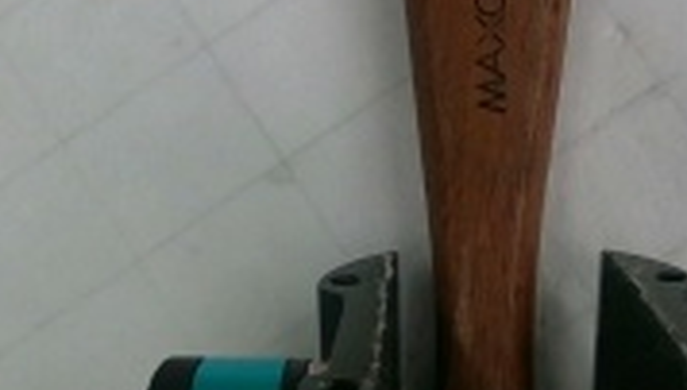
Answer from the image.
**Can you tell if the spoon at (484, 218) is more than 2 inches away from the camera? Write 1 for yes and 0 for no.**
1

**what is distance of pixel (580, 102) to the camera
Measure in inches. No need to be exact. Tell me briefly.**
Pixel (580, 102) lies at roughly 4 inches from the camera.

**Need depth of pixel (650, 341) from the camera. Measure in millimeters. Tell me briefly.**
The estimated depth of pixel (650, 341) from the camera is 76 millimeters.

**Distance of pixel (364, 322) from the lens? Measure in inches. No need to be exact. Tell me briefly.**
Pixel (364, 322) sits 3 inches from the camera.

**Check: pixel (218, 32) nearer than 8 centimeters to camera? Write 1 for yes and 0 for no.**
0

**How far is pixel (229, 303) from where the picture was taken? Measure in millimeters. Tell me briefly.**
Pixel (229, 303) appears at a camera distance of 112 millimeters.

